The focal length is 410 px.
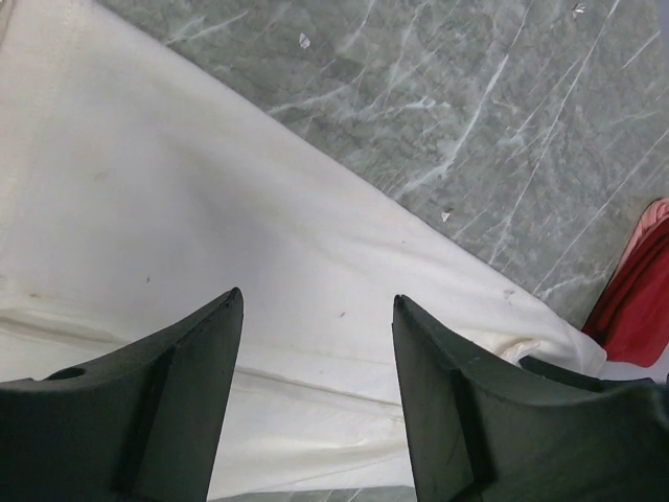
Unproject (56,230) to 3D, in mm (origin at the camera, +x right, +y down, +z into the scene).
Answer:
(-128, -11, 188)

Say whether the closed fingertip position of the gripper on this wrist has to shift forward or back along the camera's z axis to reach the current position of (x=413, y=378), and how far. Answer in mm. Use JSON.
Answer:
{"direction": "back", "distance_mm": 35}

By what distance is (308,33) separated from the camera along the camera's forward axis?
219 mm

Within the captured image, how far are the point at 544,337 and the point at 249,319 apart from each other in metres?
0.41

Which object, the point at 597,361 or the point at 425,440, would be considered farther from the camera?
the point at 597,361

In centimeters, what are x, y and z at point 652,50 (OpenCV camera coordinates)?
(32.5, -20.6, 41.2)

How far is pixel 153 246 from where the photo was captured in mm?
215

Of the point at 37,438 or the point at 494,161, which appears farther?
the point at 494,161

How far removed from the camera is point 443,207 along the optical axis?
32.7 cm

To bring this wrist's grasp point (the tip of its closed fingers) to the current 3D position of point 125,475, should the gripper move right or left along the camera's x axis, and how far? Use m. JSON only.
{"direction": "left", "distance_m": 0.031}

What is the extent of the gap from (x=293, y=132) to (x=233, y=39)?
56 mm

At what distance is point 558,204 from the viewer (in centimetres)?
42.2

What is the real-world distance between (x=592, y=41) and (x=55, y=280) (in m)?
0.44

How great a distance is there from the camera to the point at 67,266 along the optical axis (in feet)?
0.64

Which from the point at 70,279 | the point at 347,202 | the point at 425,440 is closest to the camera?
the point at 425,440

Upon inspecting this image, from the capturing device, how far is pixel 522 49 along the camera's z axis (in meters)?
0.31

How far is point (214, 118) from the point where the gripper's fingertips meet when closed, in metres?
0.12

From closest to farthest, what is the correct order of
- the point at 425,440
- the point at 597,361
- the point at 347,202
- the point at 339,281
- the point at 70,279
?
the point at 425,440 < the point at 70,279 < the point at 347,202 < the point at 339,281 < the point at 597,361

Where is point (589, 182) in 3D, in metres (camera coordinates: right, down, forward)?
(0.278, -0.077, 0.440)

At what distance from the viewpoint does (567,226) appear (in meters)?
0.45

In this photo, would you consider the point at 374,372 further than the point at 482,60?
Yes

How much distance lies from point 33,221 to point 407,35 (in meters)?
0.23

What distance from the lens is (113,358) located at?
0.09 metres

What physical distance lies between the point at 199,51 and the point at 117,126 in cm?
5.2

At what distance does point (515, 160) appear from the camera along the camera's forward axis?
14.00 inches

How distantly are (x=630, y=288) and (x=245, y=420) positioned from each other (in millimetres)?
537

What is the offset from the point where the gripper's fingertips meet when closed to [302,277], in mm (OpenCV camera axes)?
(-14, -2, 126)
